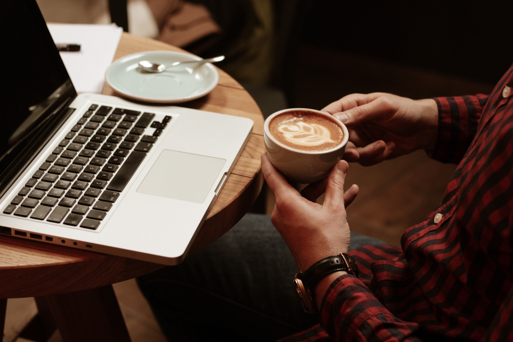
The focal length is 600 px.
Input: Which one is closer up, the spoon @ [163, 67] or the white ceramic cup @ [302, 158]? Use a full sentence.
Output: When the spoon @ [163, 67] and the white ceramic cup @ [302, 158] are compared by distance to the camera, the closer is the white ceramic cup.
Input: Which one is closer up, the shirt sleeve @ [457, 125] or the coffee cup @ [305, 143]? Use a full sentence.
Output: When the shirt sleeve @ [457, 125] and the coffee cup @ [305, 143] are compared by distance to the camera, the closer is the coffee cup.
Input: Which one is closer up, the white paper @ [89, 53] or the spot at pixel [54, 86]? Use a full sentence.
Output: When the white paper @ [89, 53] and the spot at pixel [54, 86] are compared by distance to the camera, the closer is the spot at pixel [54, 86].
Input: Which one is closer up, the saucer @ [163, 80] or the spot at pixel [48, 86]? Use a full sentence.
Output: When the saucer @ [163, 80] and the spot at pixel [48, 86] are compared by distance to the camera, the closer is the spot at pixel [48, 86].
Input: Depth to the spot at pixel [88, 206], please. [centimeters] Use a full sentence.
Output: In this image, the depth of the spot at pixel [88, 206] is roughly 62.6 cm.
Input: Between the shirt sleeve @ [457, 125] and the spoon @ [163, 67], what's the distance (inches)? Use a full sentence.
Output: The distance from the shirt sleeve @ [457, 125] to the spoon @ [163, 67] is 16.5 in.
